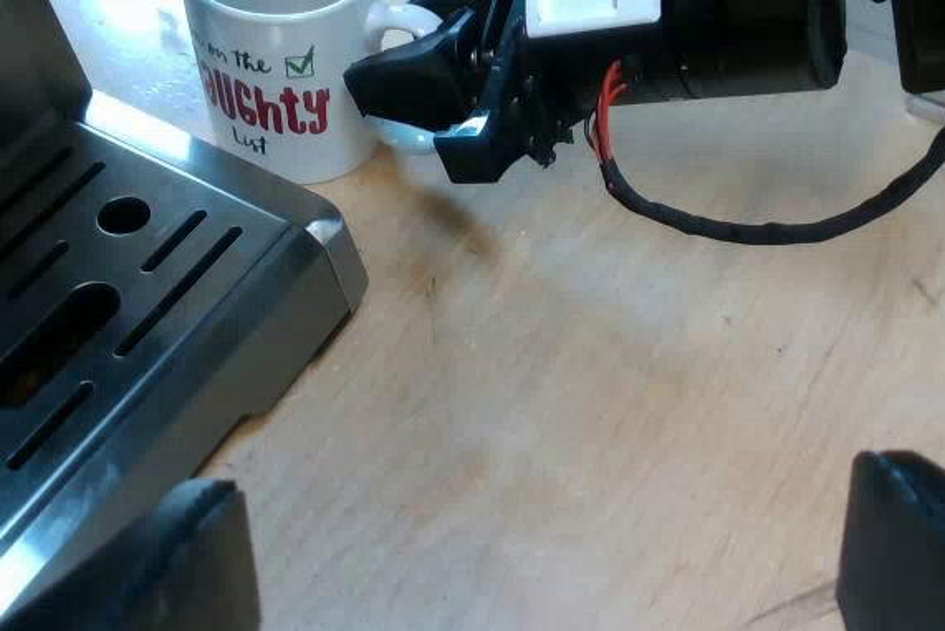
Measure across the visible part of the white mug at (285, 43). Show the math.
True size ~ 9.9 cm
Endpoints: (197, 62), (430, 12)
Apparent size = sqrt((430 - 197)**2 + (62 - 12)**2) = 238 px
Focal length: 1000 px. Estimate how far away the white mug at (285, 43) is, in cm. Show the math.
Depth = focal length * true size / apparent size = 1000 * 9.9 / 238 = 41.6 cm
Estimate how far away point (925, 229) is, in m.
0.481
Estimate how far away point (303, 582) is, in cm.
35.3
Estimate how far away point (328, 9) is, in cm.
39.4
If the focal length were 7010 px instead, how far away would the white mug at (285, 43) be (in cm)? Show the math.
Depth = focal length * true size / apparent size = 7010 * 9.9 / 238 = 291.6 cm
